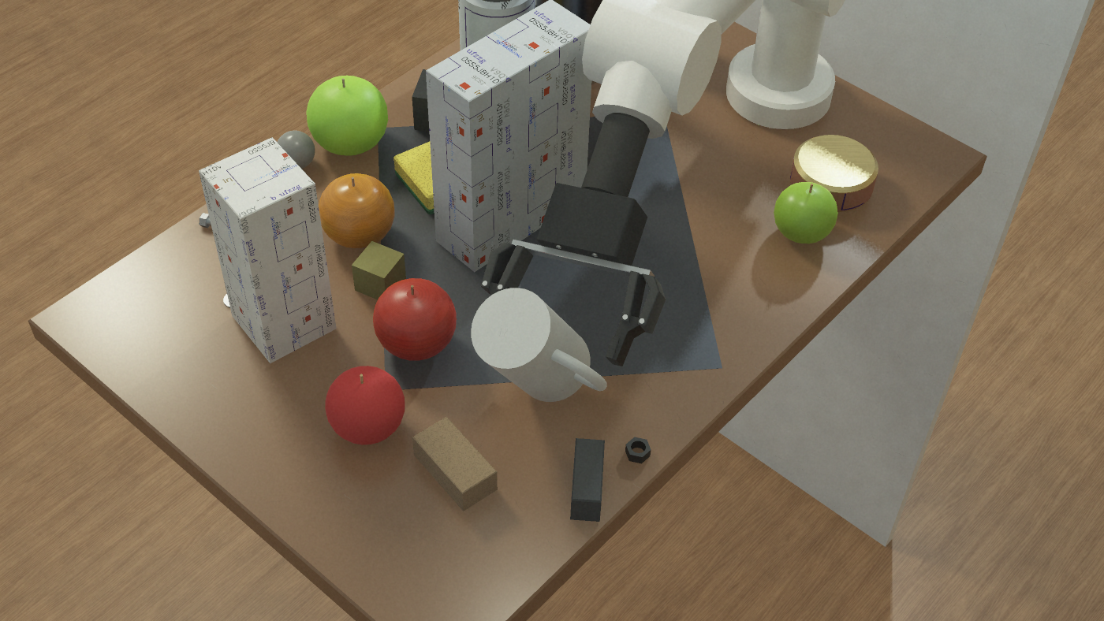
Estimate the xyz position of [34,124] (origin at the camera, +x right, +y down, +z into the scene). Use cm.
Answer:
(-103.5, -37.1, 283.2)

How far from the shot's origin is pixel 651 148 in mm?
1487

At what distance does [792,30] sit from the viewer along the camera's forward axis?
143.7 cm

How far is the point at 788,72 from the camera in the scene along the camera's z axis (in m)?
1.477

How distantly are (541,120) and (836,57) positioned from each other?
562 millimetres

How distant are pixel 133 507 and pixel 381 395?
1.199 meters

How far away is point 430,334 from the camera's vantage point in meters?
1.250

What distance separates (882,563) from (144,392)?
132.8 cm

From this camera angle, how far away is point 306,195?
1.177 meters

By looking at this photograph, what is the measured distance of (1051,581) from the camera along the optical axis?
86.28 inches

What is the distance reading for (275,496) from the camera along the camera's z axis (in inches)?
47.03

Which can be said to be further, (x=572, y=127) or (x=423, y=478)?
(x=572, y=127)

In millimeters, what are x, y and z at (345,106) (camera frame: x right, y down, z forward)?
(-207, -203, 1414)

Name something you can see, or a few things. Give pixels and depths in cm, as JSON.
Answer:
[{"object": "box", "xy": [455, 463], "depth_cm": 118.6}, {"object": "nut", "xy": [639, 444], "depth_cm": 123.1}]

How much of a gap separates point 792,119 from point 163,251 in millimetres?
658

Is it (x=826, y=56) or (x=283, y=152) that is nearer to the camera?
(x=283, y=152)

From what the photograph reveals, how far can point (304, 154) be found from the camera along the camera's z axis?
1.431m

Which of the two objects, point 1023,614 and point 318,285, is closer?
point 318,285
